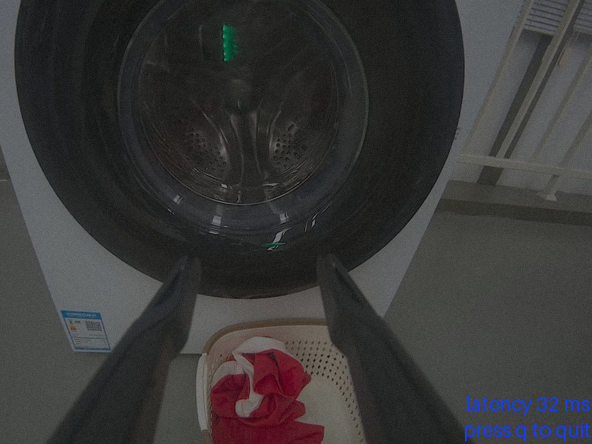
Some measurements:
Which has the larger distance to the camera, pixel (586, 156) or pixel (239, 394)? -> Pixel (586, 156).
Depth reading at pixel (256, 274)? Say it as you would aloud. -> Four hundred forty-three millimetres.
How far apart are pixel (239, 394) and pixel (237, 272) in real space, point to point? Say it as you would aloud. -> One hundred eighty-three millimetres.
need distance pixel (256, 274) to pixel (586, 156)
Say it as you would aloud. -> One thousand five hundred sixty-five millimetres.
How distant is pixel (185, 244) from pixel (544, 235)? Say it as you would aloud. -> One thousand four hundred fifty-six millimetres.
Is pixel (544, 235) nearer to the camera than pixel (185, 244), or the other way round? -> Pixel (185, 244).
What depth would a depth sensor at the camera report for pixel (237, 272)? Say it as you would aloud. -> Four hundred thirty-nine millimetres.
